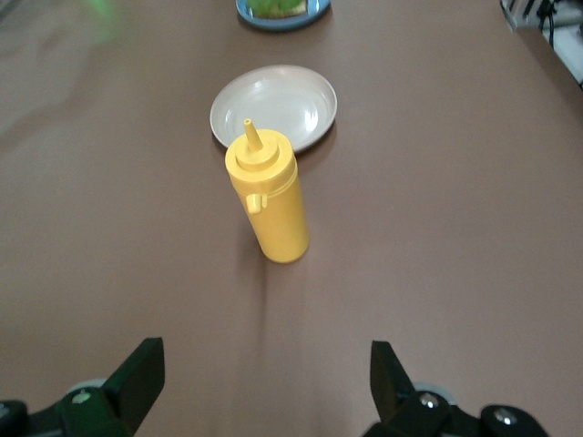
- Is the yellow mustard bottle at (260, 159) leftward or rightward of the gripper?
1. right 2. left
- 2
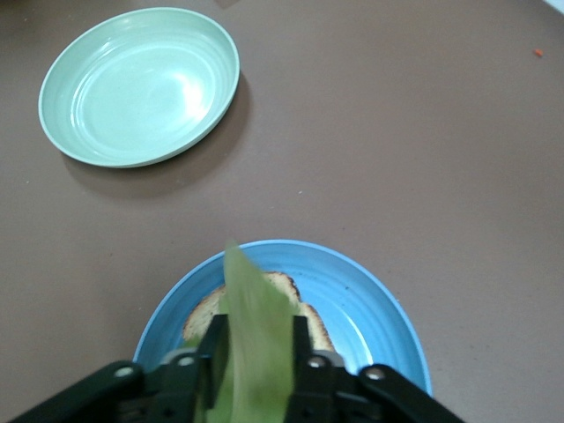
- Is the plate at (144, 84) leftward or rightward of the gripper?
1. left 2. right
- 1
